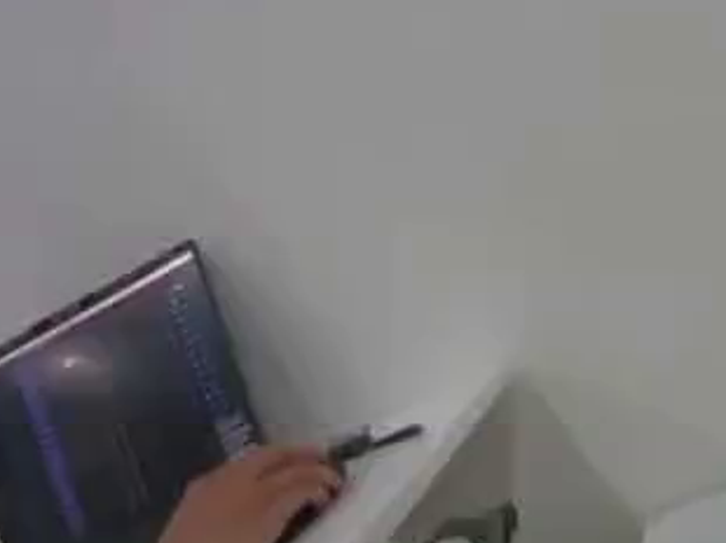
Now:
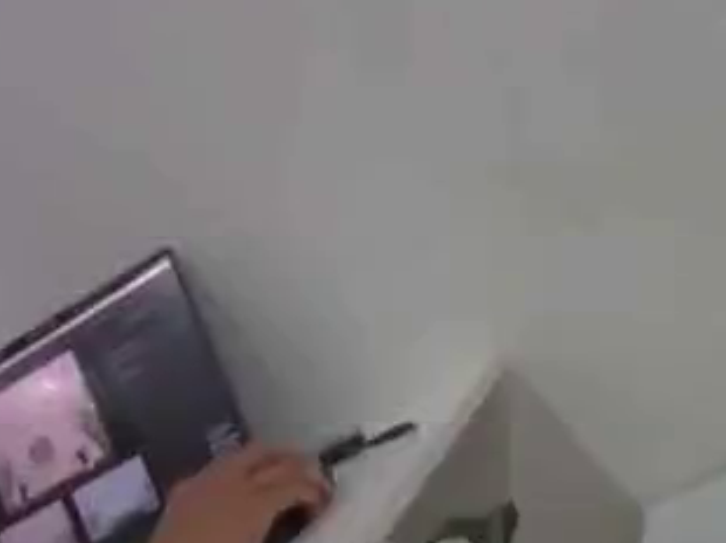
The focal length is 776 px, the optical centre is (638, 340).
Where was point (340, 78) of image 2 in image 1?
[367, 85]
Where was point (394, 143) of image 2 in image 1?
[417, 152]
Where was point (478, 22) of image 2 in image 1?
[505, 37]
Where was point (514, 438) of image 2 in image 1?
[519, 446]
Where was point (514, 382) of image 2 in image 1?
[522, 389]
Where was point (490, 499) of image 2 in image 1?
[492, 500]
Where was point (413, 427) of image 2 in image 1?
[421, 429]
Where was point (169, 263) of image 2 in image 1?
[192, 255]
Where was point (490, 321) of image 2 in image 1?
[502, 330]
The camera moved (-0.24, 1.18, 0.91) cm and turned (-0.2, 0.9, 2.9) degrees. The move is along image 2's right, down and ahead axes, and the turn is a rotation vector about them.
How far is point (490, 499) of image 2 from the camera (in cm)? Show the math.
In image 1: (492, 500)
Lens distortion: small
Without the rotation = (492, 500) rotated by (0.2, -0.9, -2.9) degrees = (488, 505)
Parallax in y = 505 - 499 = 6 px, too small to triangulate
Depth ≈ 77.1 cm
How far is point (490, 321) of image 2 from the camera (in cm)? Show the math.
In image 1: (502, 330)
Lens distortion: small
Without the rotation = (502, 330) rotated by (0.2, -0.9, -2.9) degrees = (489, 334)
Parallax in y = 334 - 321 = 13 px
Pixels from centre = 334 - 340 = -6 px
Depth = (focal length * move down - pixels from centre * move ahead) / parallax = (776 * 1.18 - (-6) * 0.91) / 13 = (915.68 - (-5.46)) / 13 = 921.14 / 13 = 70.9 cm
